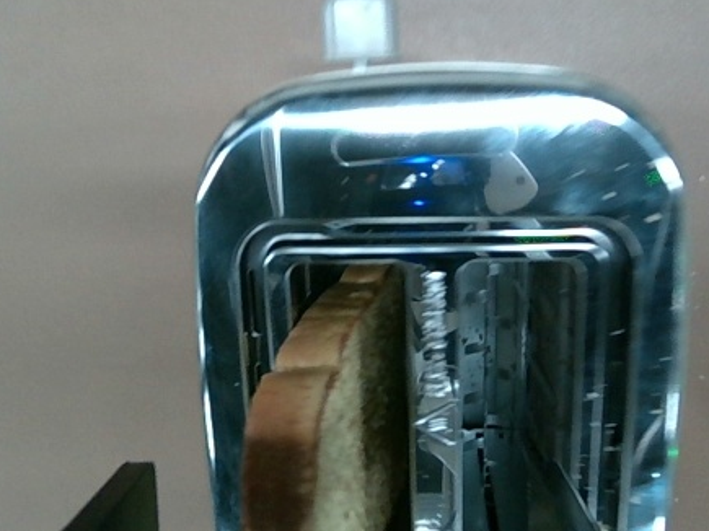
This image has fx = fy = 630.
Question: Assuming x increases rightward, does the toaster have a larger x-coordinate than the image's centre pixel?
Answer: yes

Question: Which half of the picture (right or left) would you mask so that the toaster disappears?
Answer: right

